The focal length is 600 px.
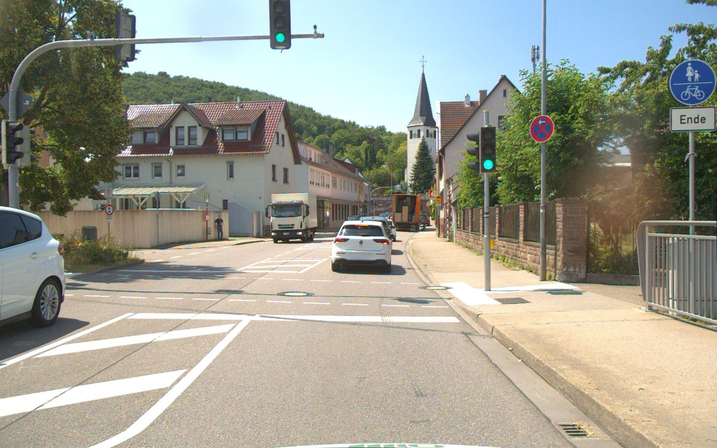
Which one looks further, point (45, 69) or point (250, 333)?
point (45, 69)

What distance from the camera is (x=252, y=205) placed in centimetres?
5137

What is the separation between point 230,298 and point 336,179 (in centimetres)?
6824

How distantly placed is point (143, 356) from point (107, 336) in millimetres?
1303

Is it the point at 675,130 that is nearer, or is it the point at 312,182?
the point at 675,130

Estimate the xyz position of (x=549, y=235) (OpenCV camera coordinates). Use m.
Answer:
(4.51, 0.36, 14.68)

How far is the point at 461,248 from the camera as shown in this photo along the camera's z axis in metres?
27.7

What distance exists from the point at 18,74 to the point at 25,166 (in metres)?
4.25

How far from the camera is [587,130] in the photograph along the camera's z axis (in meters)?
14.5

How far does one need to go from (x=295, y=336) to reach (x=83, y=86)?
12931 mm

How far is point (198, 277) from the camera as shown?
15189 mm

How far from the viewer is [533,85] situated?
1539 centimetres

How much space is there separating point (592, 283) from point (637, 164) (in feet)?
10.7

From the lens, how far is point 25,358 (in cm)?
648

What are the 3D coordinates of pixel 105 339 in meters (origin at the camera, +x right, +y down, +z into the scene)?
(-3.23, 1.41, 7.54)

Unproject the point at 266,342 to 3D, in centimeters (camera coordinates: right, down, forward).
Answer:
(-122, 144, 745)

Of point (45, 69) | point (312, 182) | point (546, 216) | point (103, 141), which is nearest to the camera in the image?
point (546, 216)

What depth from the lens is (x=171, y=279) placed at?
14.5 m

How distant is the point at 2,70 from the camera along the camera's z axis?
16208 millimetres

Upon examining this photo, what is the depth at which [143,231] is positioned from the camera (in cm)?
3347

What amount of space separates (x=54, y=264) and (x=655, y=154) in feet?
38.6

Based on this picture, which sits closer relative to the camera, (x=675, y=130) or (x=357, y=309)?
(x=675, y=130)

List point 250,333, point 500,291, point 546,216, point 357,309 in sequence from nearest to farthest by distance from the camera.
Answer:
1. point 250,333
2. point 357,309
3. point 500,291
4. point 546,216
